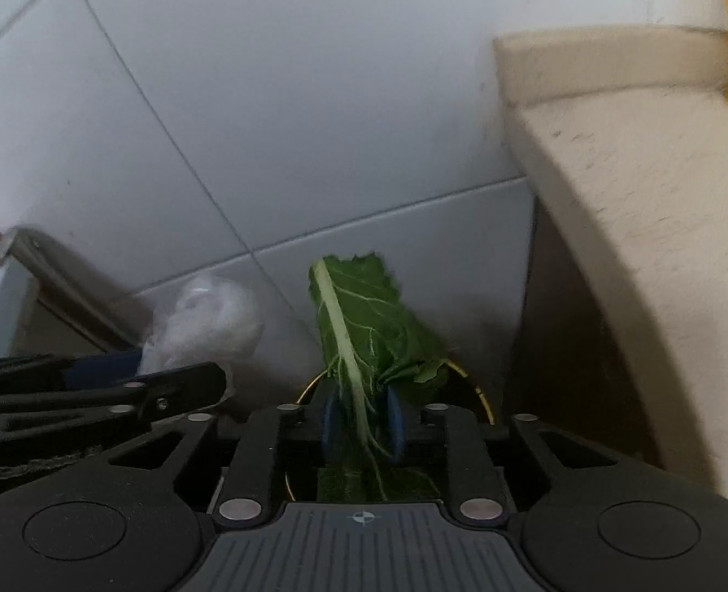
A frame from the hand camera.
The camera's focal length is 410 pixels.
Pixel 82,217 appears at a camera distance of 24.8cm.
Between pixel 679,324 and pixel 590,298, the one lying at greater depth is pixel 590,298.
The z-distance from the camera to pixel 630,163 is 16.6cm.
Looking at pixel 151,473 and pixel 638,167, the camera sits closer to pixel 151,473.
